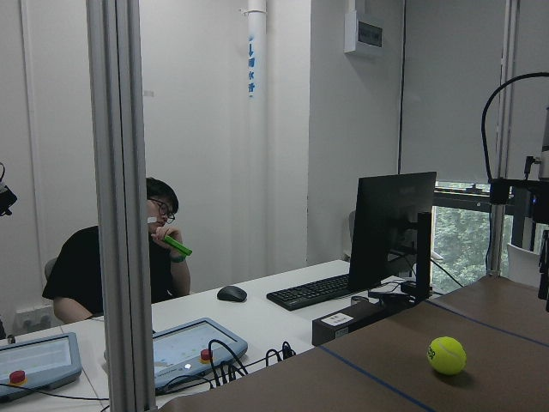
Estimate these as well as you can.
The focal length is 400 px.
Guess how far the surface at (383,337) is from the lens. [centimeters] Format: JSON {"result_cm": 89.5}
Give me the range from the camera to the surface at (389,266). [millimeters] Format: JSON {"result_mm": 1224}
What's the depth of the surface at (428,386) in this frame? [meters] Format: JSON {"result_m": 0.713}
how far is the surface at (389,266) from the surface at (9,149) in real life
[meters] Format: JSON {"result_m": 2.003}
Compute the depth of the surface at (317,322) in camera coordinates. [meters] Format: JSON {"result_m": 1.062}
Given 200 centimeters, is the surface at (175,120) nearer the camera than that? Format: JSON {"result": false}
